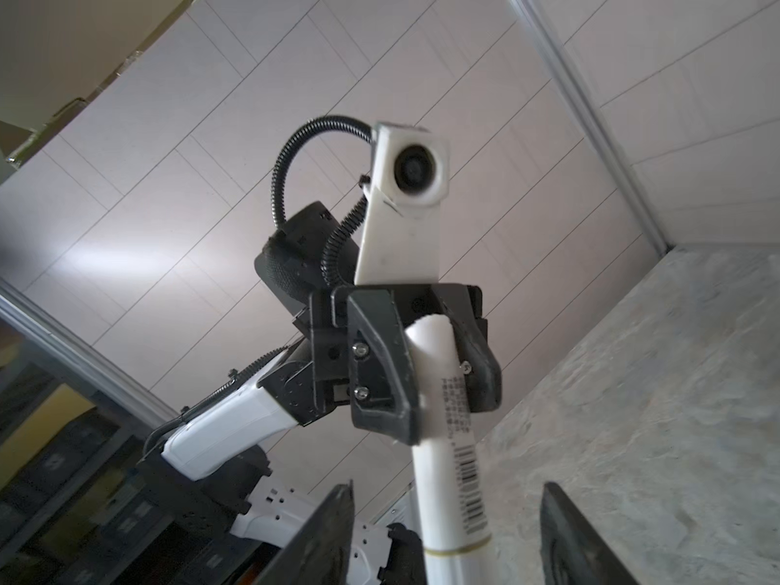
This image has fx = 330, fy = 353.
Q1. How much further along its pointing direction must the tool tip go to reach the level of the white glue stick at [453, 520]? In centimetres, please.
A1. 0.7 centimetres

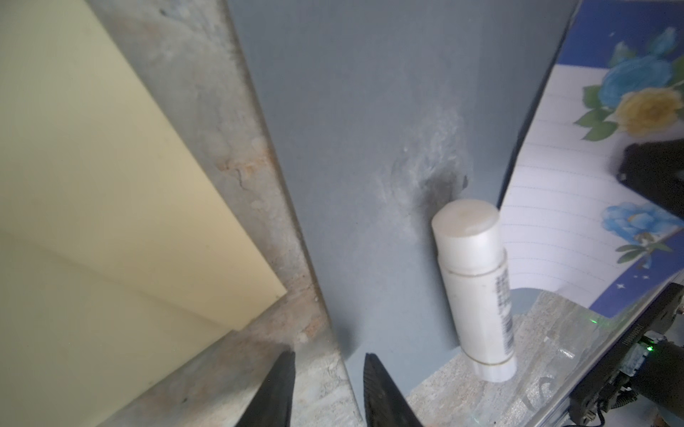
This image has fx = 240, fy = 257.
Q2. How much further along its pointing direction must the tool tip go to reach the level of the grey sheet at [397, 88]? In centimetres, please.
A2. 2.7 centimetres

